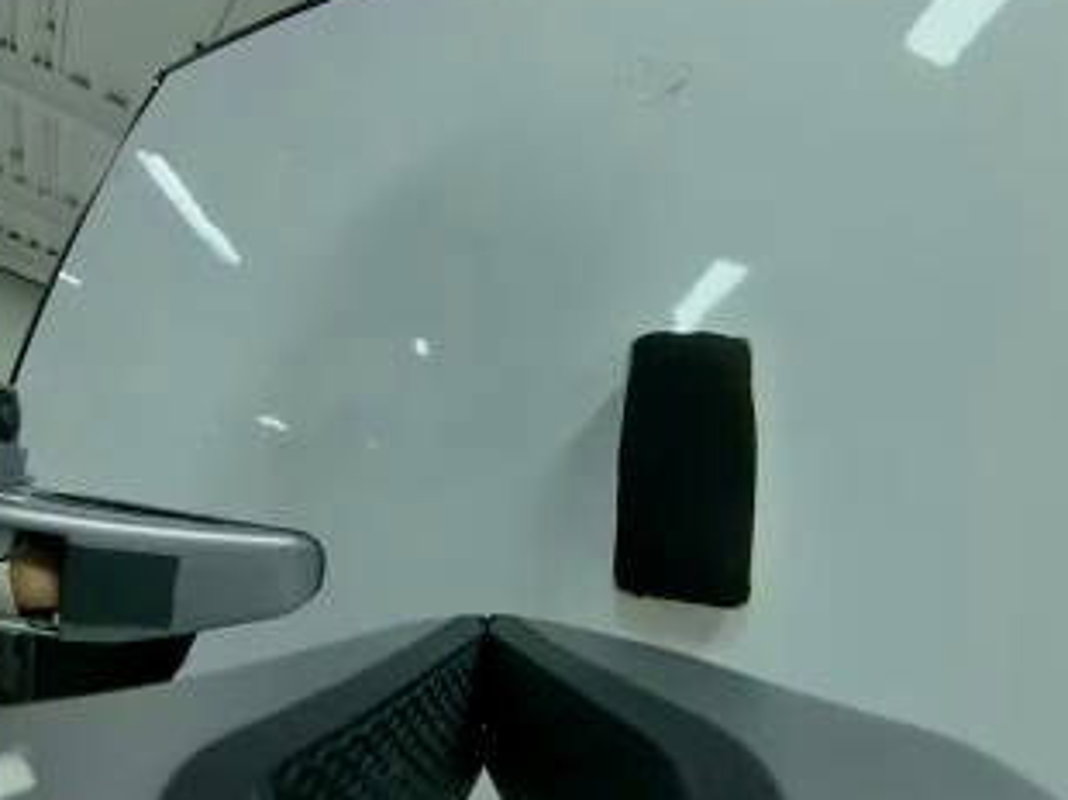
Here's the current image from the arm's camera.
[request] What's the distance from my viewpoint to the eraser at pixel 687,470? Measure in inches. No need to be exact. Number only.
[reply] 8
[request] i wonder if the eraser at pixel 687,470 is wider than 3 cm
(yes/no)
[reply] yes
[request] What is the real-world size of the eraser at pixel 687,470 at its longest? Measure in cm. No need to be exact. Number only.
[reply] 11
